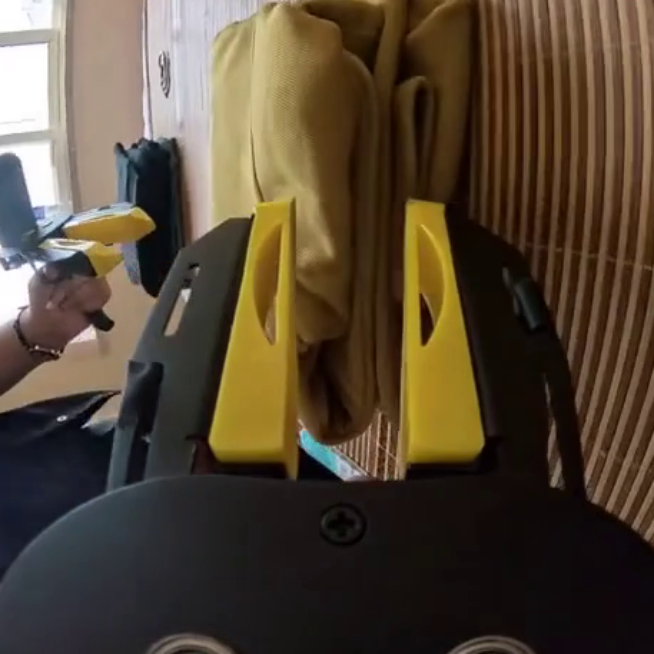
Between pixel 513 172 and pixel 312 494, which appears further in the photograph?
pixel 513 172

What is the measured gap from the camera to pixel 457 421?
7.0 centimetres

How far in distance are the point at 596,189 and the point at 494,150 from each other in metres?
0.055

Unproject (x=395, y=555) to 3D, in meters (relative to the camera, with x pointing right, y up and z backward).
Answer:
(0.009, -0.031, -0.051)

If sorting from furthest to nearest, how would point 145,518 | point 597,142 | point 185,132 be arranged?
point 185,132
point 597,142
point 145,518

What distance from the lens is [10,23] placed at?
1155 millimetres

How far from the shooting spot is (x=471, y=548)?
50mm

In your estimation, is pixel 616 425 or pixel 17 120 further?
pixel 17 120

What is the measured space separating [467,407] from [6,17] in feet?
7.614

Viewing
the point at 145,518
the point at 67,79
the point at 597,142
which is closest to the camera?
the point at 145,518

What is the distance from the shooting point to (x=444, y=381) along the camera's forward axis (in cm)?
7.5

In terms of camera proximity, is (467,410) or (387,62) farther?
(387,62)

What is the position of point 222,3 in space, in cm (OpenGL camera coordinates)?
(-14.2, 40.4, -39.1)

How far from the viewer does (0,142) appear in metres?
1.312

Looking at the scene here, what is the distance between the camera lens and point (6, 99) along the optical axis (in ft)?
4.198

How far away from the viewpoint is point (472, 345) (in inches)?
3.10

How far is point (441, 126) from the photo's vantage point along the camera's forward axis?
16.1cm

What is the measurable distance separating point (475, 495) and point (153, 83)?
117.0 centimetres

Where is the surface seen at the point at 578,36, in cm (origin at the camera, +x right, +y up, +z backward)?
(10.5, 11.1, -11.4)

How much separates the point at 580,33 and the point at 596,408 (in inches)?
6.50

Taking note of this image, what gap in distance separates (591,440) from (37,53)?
2.211 m

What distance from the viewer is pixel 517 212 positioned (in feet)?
0.560
